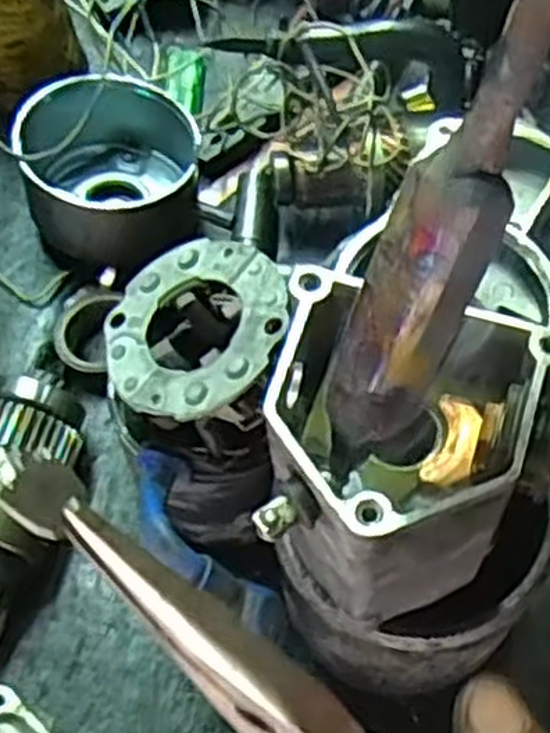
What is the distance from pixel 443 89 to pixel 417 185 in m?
0.340

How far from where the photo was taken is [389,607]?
318 millimetres

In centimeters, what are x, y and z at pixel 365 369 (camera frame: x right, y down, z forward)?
(2.2, 0.1, 22.2)

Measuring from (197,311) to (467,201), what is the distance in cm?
19.7

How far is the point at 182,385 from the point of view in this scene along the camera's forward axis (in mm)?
343

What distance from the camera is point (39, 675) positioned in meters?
0.422

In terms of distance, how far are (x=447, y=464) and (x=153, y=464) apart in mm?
140

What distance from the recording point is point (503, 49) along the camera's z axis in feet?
0.603

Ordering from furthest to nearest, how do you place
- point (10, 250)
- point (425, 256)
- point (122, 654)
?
point (10, 250), point (122, 654), point (425, 256)

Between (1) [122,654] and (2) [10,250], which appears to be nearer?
(1) [122,654]

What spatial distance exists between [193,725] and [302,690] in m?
0.264

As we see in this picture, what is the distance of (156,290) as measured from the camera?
0.375m

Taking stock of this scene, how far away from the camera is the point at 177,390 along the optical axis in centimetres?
34.3

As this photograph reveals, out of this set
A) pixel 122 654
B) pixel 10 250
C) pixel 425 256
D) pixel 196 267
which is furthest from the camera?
pixel 10 250

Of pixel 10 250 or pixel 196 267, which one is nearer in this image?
pixel 196 267

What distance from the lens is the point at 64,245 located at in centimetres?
49.8

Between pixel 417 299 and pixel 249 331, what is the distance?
5.74 inches

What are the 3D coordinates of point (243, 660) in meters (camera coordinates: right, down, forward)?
(-0.006, 0.055, 0.169)

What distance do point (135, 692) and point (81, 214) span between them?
0.231 metres

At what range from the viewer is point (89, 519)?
0.159 m

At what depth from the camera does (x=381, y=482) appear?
0.861ft

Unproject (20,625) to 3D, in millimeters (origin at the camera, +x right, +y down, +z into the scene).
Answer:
(-116, 120, 434)
